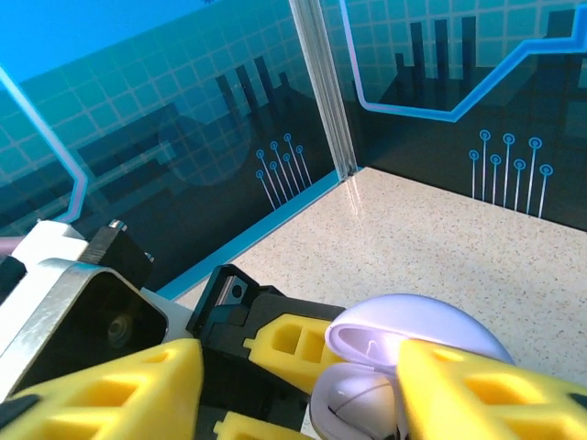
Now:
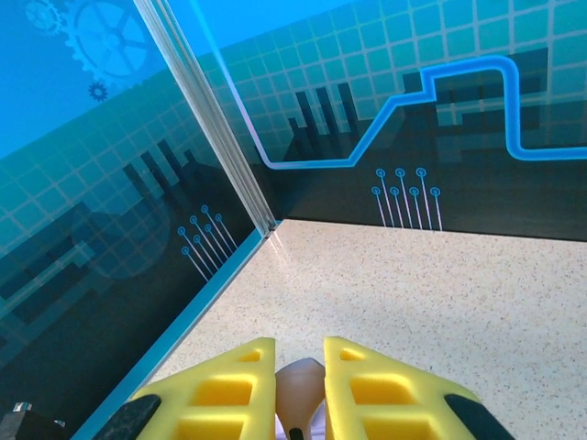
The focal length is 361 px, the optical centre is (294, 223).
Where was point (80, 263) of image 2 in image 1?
[161, 161]
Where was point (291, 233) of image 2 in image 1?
[368, 182]
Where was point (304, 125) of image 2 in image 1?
[412, 63]
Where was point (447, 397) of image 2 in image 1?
on the gripper
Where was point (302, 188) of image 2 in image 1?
[392, 136]
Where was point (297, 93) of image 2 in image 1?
[412, 24]
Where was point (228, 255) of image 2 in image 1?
[301, 189]
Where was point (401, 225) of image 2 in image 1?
[492, 201]
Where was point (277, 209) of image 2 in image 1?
[361, 155]
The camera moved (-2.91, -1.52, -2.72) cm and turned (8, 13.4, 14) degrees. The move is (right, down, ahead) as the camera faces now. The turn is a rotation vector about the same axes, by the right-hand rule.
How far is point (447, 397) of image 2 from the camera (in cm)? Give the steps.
Match in image 1: it moves with the camera, so can't triangulate
Estimated depth ~ 6.2 cm
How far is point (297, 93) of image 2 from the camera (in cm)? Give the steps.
Match in image 1: (412, 24)
Lens distortion: small
Without the rotation = (412, 24) rotated by (-8, -13.4, -14) degrees = (280, 80)
Shift in x = 280 - 297 = -17 px
Pixels from centre = 280 - 294 = -14 px
Depth = (focal length * move right - pixels from centre * move ahead) / shift = (361 * (-2.91) - (-14) * (-2.72)) / (-17) = (-1050.51 - 38.08) / (-17) = -1088.59 / (-17) = 64.0 cm
